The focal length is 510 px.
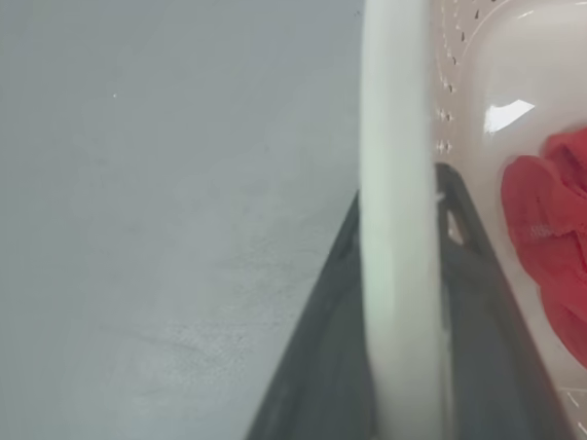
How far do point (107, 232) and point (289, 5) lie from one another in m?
0.160

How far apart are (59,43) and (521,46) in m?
0.251

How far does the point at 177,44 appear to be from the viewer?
282mm

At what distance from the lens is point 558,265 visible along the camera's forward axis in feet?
0.658

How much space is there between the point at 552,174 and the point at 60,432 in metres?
0.313

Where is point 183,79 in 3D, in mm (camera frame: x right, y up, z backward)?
(-58, 75, -284)

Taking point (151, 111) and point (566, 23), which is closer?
point (566, 23)

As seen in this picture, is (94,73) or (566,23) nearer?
(566,23)

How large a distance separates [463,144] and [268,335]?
0.145 m

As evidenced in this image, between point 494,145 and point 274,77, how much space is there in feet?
0.391

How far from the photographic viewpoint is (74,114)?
12.14 inches

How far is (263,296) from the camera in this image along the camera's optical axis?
0.287 m

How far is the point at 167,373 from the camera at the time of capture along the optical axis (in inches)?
12.39

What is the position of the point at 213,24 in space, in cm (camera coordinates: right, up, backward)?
(-4.2, 10.4, -27.3)

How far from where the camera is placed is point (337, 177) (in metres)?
0.262

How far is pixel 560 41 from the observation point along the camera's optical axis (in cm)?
21.3

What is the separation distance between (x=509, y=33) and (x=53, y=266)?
28.0 centimetres

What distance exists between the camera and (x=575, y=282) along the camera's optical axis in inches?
7.65

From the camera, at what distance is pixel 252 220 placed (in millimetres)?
282

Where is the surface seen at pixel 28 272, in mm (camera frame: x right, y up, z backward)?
(-146, -28, -334)

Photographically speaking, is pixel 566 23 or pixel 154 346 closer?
pixel 566 23
